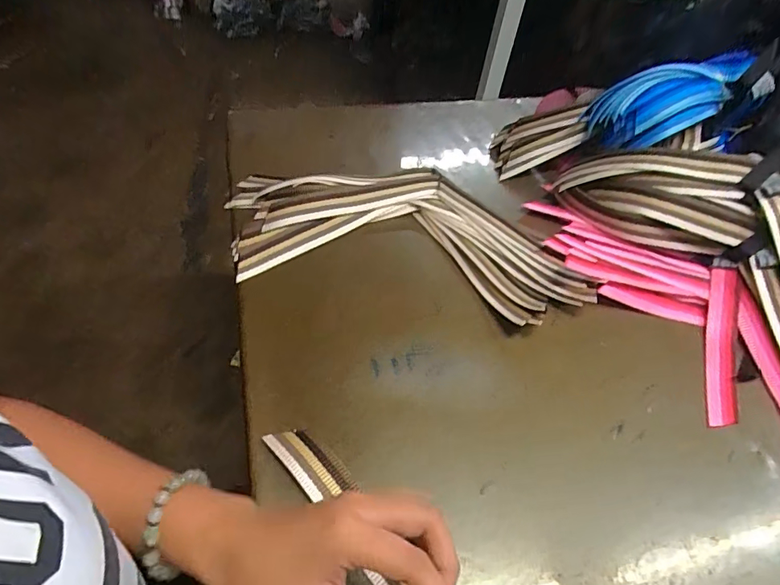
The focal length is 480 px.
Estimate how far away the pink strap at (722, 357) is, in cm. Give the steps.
Edge pixels: (722, 268), (720, 427)
Physical size: about 14.4 cm
Size in the image = sqrt((722 - 720)^2 + (427 - 268)^2) = 159 px
Distance from the camera = focal length * physical size / size in the image = 480 * 14.4 / 159 = 43.5 cm
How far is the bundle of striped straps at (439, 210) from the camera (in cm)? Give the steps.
Edge pixels: (234, 238), (596, 295)
Physical size: about 36.8 cm
Size in the image = sqrt((596 - 234)^2 + (295 - 238)^2) = 366 px
Distance from the camera = focal length * physical size / size in the image = 480 * 36.8 / 366 = 48.3 cm
